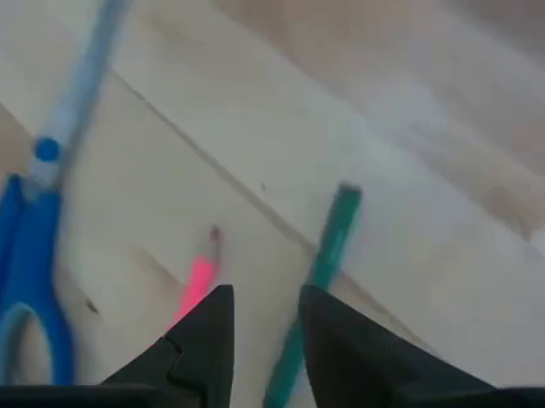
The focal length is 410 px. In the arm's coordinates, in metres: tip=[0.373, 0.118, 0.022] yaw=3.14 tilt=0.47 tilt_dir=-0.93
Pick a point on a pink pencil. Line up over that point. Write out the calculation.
Pink pencil: at (197, 281)
Spot straight below the gripper: (289, 287)
Error right in the picture ≈ -0.033 m
Error up in the picture ≈ 0.001 m
Picture right, in the arm's axes = (cos(yaw), sin(yaw)) = (cos(3.14), sin(3.14)) = (-1.000, 0.002)
Picture up, in the arm's axes = (-sin(yaw), cos(yaw)) = (-0.002, -1.000)
Move = error right * picture right + error up * picture up = -0.033 * (-1.000, 0.002) + 0.001 * (-0.002, -1.000) = (0.033, -0.001) m
Goal = tip + move = (0.373, 0.118) + (0.033, -0.001) = (0.406, 0.117) m
Length of the move = sqrt(0.033^2 + (-0.001)^2) = 0.033 m
Lined up already (within 0.02 m)? 0.033 >= 0.02, so no
